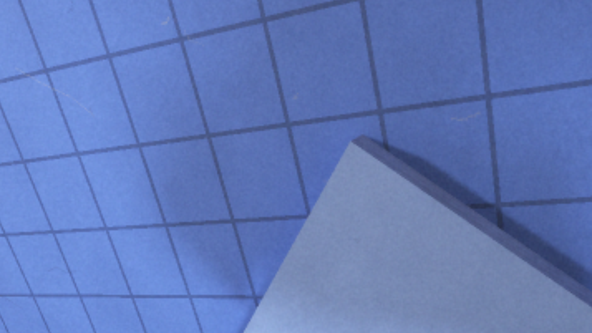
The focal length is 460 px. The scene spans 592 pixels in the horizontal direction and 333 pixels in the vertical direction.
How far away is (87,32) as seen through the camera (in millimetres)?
166

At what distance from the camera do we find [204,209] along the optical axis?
6.46 inches

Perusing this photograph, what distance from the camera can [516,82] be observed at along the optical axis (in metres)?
0.107

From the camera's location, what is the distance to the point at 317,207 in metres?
0.132

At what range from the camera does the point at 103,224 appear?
189 millimetres

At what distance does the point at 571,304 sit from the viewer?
10.4 centimetres

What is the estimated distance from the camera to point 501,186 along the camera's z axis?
4.51 inches

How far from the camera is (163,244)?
0.178 metres

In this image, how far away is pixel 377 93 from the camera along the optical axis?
12.5 centimetres
